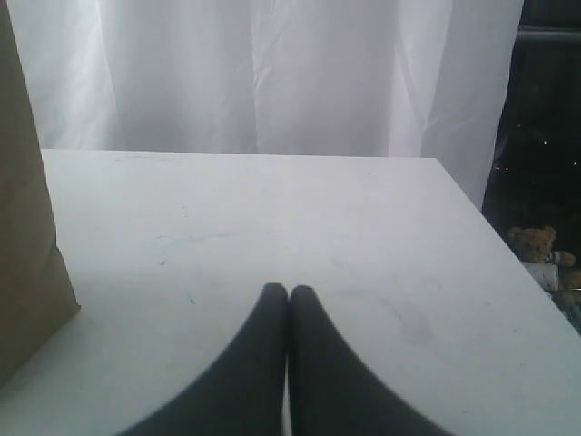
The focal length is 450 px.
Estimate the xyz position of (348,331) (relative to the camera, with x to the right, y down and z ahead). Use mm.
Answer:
(46, 105, 353)

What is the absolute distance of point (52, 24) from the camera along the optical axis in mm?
687

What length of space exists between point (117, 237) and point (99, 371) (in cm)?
18.4

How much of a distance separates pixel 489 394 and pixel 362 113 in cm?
51.4

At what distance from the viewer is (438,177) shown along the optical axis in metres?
0.626

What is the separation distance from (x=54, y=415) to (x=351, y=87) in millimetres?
591

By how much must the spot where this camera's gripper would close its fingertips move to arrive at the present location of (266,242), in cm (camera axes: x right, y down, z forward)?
(-2.4, 1.5, 35.5)

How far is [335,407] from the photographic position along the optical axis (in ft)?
0.218

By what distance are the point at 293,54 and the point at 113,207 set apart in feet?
1.172

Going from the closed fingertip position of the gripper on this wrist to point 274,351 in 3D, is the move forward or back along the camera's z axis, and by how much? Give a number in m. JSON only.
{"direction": "back", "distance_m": 0.036}

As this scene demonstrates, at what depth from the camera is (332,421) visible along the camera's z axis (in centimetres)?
6.3

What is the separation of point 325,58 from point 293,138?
14.0 cm

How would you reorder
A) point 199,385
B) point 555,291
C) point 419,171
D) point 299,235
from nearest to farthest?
point 199,385 → point 299,235 → point 419,171 → point 555,291

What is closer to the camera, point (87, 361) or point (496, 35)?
point (87, 361)

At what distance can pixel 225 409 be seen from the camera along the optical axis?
0.064 metres

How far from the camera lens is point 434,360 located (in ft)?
1.092

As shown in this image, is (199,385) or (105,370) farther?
(105,370)

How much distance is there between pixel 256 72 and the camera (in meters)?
0.713

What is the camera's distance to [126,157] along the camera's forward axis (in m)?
0.688

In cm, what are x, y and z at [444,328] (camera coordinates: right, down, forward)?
(12.5, 10.6, 36.4)

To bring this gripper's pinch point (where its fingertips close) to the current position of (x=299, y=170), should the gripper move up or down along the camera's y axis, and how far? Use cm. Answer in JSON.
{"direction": "up", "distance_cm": 7.2}

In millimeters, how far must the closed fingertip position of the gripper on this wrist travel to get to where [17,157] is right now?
247

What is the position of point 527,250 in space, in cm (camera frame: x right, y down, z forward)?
(77.7, 17.1, 147.2)

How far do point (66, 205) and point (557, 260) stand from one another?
1.463 meters

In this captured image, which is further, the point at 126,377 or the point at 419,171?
the point at 419,171

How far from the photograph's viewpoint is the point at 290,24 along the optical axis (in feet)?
2.231

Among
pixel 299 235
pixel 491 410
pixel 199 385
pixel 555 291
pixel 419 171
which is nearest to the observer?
pixel 199 385
